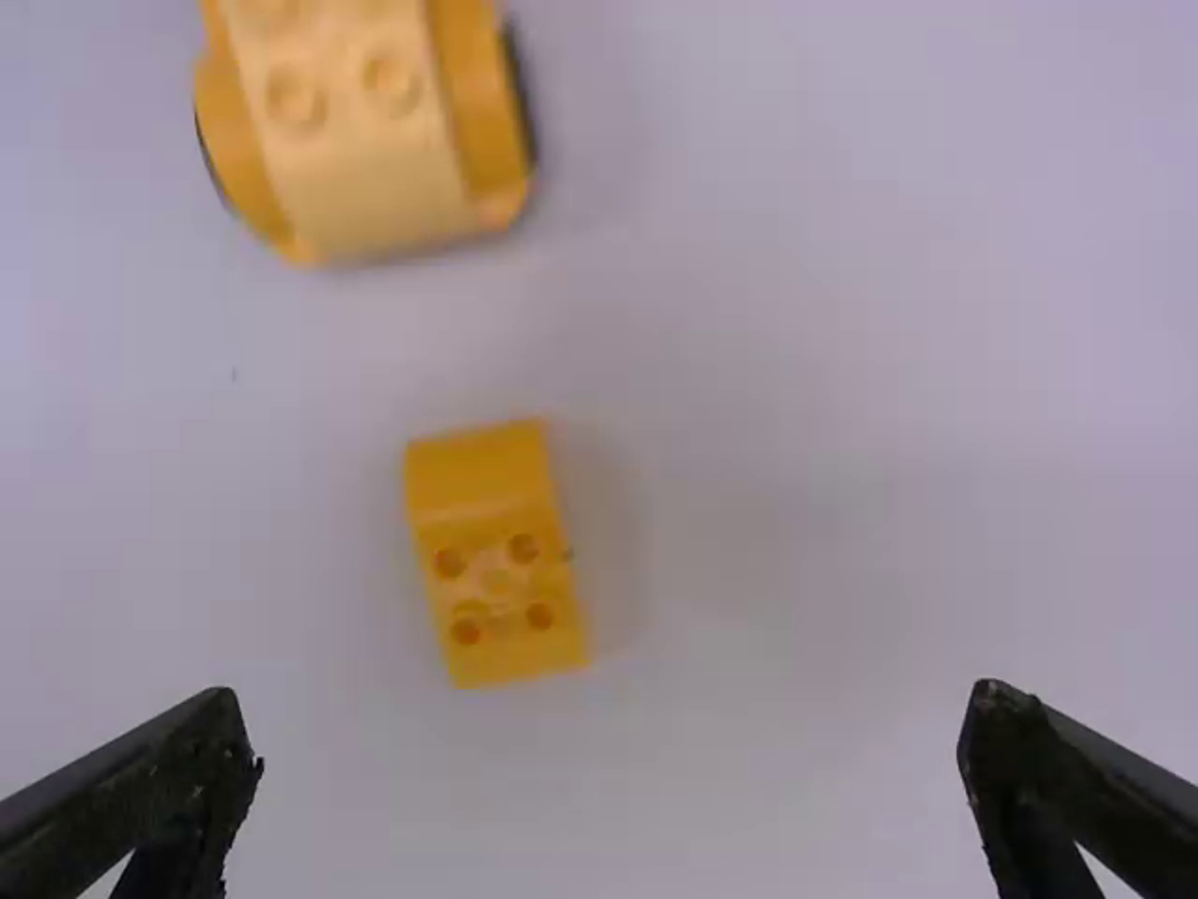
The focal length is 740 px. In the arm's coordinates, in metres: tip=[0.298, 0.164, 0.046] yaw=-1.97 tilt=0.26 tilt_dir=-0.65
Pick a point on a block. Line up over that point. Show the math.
Block: at (498, 551)
Going straight down, the gripper lands at: (583, 533)
Gap right in the image ≈ -0.018 m
Gap up in the image ≈ 0.004 m
Image right, in the arm's axes = (cos(yaw), sin(yaw)) = (cos(-1.97), sin(-1.97)) = (-0.389, -0.921)
Image up, in the arm's axes = (-sin(yaw), cos(yaw)) = (0.921, -0.389)
Move = gap right × image right + gap up × image up = -0.018 × (-0.389, -0.921) + 0.004 × (0.921, -0.389) = (0.011, 0.015) m
Goal = tip + move = (0.298, 0.164) + (0.011, 0.015) = (0.309, 0.179) m
Length of the move = √(0.011² + 0.015²) = 0.019 m
Lined up before the move (within 0.02 m)? 0.019 < 0.02, so yes
